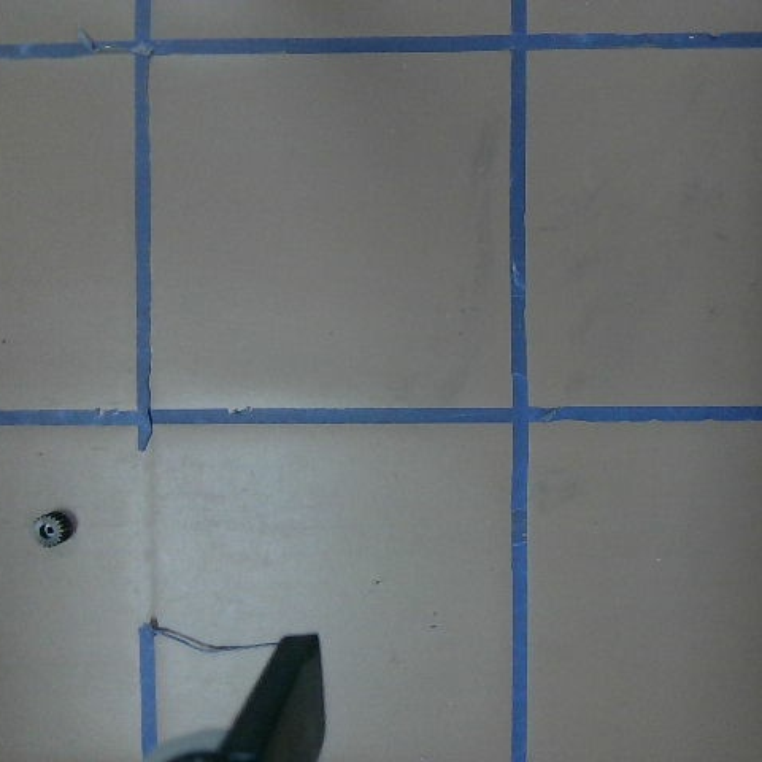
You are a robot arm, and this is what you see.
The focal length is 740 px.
the small dark toothed bearing gear forward distance from tips along the gripper's pointing direction: 312mm
the small dark toothed bearing gear left/right of gripper: left
